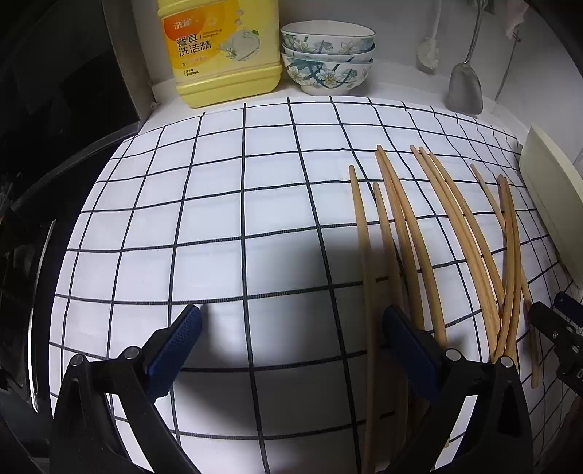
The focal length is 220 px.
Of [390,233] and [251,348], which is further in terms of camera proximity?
[390,233]

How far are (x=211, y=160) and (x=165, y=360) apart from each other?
0.16 m

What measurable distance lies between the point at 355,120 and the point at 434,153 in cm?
9.2

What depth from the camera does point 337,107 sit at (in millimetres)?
205

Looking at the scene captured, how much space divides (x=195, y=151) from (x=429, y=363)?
22.2cm

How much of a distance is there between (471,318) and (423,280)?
48mm

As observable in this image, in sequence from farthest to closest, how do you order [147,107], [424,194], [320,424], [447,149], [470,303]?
[147,107]
[447,149]
[424,194]
[470,303]
[320,424]

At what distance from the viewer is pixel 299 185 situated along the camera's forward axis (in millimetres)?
159

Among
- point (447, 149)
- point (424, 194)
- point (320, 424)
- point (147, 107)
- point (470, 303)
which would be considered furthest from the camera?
point (147, 107)

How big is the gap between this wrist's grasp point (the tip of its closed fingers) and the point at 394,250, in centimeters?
7.3

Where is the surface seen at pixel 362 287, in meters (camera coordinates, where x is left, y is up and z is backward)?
(-0.040, -0.025, -0.121)

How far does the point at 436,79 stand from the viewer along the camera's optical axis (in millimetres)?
273

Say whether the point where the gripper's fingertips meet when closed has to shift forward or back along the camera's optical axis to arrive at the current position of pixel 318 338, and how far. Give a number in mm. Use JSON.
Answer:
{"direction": "back", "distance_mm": 23}

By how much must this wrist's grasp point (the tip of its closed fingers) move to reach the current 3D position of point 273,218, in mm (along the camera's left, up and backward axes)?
(11, 51, -14)

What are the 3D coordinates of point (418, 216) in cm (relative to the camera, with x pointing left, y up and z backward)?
(-9.4, 2.1, -14.6)

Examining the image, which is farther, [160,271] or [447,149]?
[447,149]

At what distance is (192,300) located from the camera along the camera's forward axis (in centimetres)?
11.8

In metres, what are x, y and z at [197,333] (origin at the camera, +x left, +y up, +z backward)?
(0.048, -0.046, -0.102)

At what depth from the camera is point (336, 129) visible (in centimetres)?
19.3

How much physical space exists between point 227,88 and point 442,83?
0.40 meters

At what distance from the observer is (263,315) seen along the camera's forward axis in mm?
114

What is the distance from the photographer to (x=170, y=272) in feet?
0.41

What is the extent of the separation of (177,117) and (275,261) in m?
0.25

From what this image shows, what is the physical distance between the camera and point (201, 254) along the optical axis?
0.434 ft

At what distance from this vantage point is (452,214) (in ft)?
0.47

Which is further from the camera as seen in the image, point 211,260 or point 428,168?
point 428,168

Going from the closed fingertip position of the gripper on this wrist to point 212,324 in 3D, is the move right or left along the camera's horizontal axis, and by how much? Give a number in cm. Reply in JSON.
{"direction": "left", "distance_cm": 4.3}
